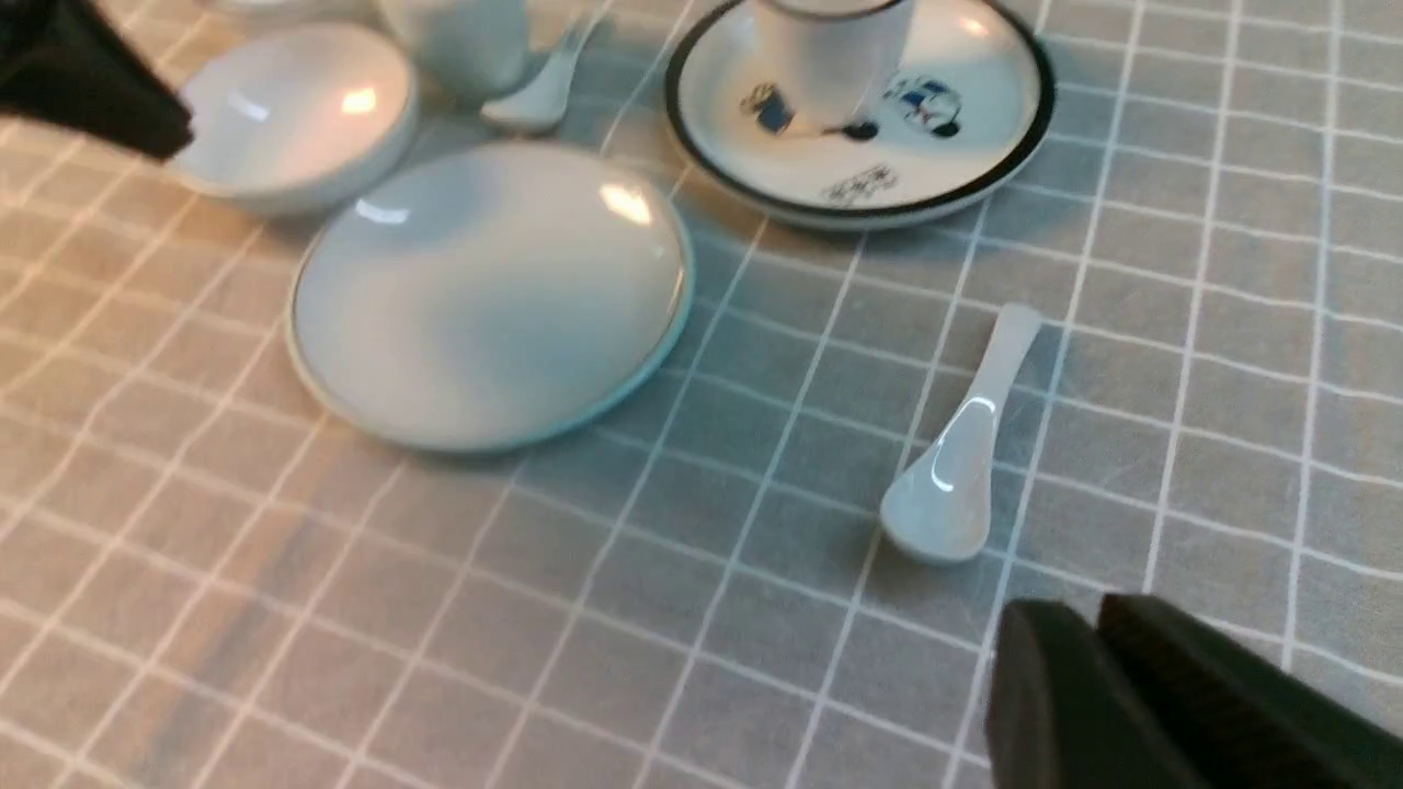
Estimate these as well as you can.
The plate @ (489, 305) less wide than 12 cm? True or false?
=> False
